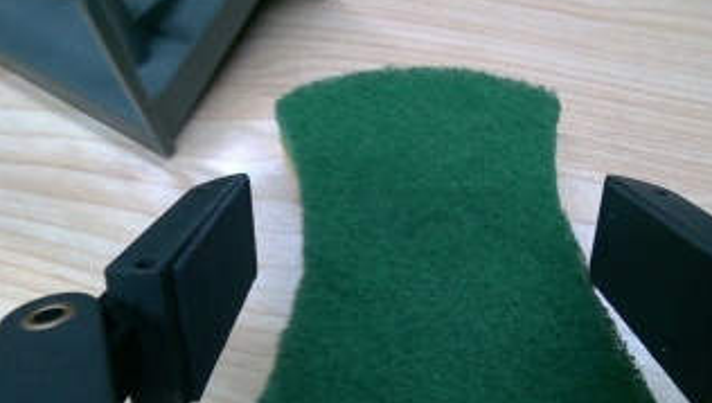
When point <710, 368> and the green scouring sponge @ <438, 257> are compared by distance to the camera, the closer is point <710, 368>.
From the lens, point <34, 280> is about 13.7cm away.
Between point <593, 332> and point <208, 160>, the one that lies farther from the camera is point <208, 160>.
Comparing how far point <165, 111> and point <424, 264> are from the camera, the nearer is point <424, 264>.
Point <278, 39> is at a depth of 18.0cm.
